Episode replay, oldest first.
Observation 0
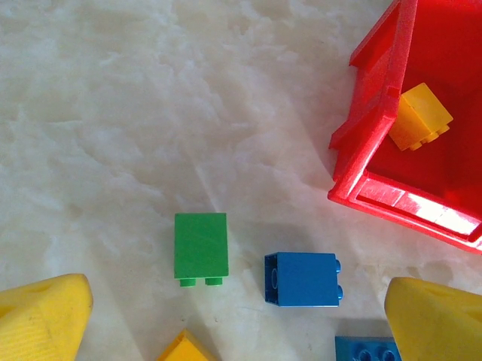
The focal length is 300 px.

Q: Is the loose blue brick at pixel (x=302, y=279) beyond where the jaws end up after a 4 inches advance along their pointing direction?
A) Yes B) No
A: B
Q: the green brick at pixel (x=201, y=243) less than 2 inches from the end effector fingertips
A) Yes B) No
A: B
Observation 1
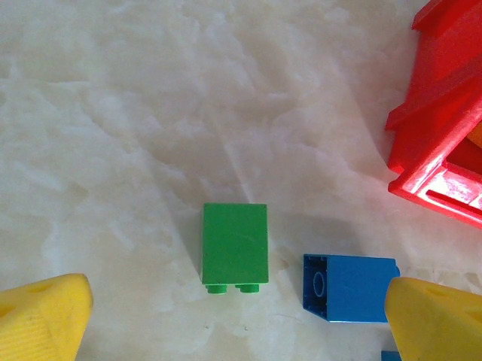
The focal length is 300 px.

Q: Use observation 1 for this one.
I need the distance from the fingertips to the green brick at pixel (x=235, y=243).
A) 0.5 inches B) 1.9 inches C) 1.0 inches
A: B
